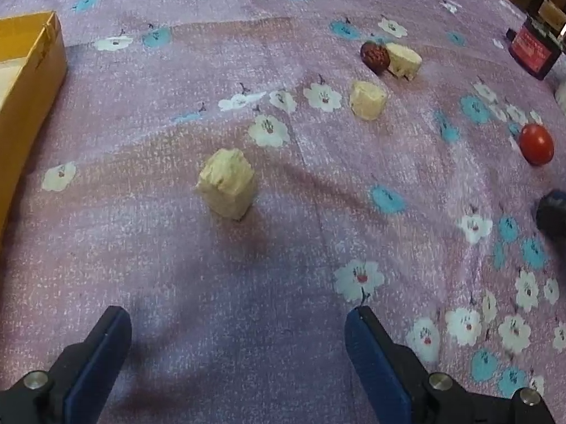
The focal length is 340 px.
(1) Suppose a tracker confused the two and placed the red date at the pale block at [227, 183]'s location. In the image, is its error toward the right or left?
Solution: left
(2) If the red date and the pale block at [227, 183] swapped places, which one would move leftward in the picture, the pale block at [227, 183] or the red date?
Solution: the red date
